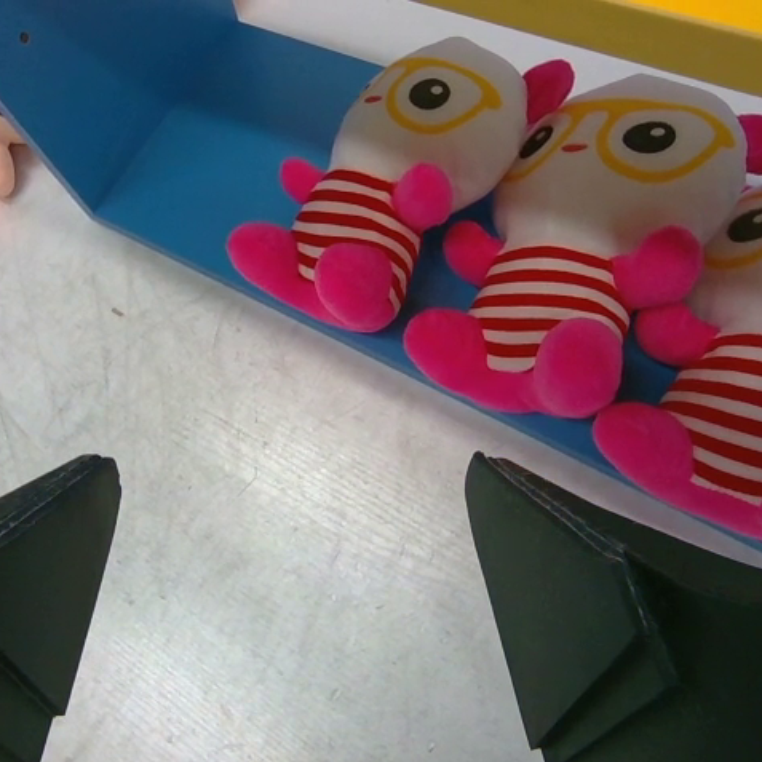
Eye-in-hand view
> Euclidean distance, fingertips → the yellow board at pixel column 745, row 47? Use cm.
Around 12.1 centimeters.
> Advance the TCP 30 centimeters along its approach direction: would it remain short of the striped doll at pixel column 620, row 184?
No.
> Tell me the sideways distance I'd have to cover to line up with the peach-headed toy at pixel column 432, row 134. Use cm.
Right 7.5 centimeters.
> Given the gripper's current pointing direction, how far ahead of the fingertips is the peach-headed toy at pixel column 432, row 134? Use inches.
Around 8.8 inches.
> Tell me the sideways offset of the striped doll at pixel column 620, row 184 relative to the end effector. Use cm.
Right 15.7 centimeters.
